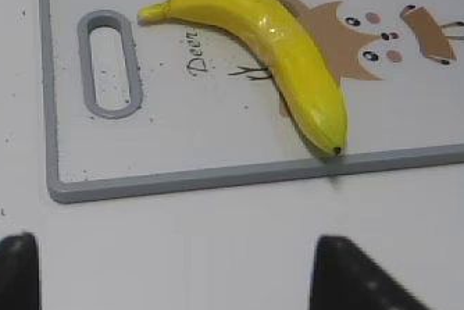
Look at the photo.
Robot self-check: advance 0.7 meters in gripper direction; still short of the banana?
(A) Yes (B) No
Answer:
(B)
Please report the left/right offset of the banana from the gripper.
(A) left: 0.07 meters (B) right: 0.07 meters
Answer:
(B)
